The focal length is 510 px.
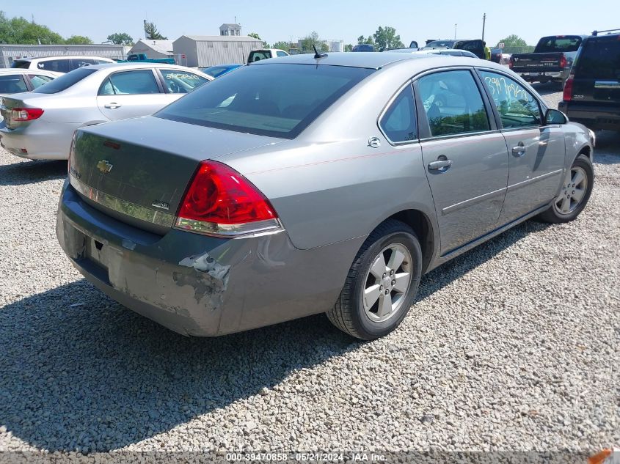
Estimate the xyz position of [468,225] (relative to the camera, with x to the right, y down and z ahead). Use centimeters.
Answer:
(111, -5, 358)

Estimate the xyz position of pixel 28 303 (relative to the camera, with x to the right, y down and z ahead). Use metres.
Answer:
(-1.94, 0.49, 3.53)

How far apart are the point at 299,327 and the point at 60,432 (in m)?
1.46

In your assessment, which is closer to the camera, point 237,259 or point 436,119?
point 237,259

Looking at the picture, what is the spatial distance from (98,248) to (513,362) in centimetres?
238

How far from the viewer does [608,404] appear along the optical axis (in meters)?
2.58

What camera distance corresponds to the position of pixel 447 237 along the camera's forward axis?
3410 mm

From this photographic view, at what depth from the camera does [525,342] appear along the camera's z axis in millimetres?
3125

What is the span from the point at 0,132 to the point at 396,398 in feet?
22.3

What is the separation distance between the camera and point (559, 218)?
5156 millimetres

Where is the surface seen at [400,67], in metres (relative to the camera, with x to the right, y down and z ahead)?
(0.57, -1.03, 3.19)

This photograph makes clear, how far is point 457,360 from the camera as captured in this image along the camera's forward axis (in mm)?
2947

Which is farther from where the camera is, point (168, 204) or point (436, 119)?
point (436, 119)

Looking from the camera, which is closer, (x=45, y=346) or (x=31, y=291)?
(x=45, y=346)

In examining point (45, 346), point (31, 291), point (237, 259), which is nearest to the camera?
point (237, 259)

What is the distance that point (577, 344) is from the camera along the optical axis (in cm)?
312

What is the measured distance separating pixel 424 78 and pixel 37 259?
134 inches

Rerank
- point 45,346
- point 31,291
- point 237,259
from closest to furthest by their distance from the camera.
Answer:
point 237,259 < point 45,346 < point 31,291

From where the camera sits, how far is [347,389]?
2691 mm

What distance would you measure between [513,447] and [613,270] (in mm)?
2491

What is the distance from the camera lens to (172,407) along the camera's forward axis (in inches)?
100.0

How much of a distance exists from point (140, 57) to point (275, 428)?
1458 inches

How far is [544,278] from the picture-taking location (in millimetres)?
4004
